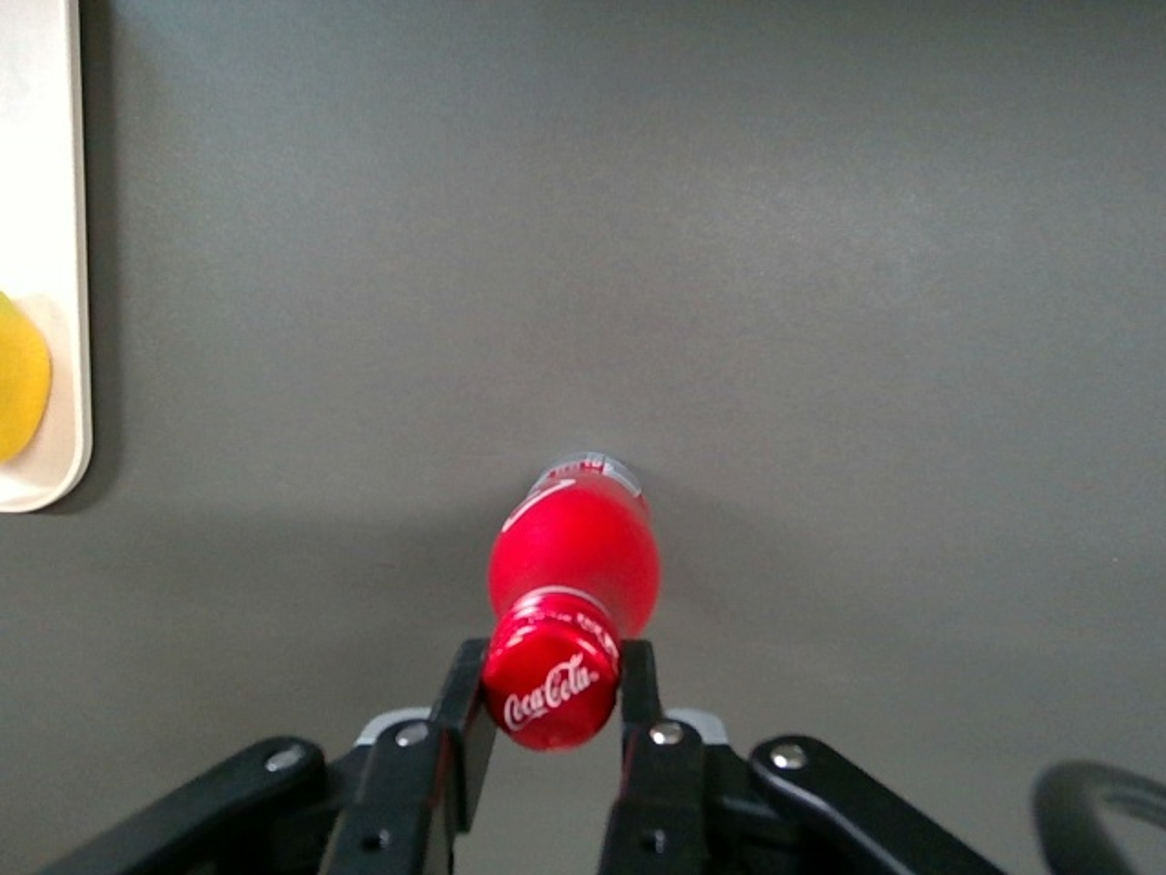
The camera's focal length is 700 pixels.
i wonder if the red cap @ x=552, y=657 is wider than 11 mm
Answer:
yes
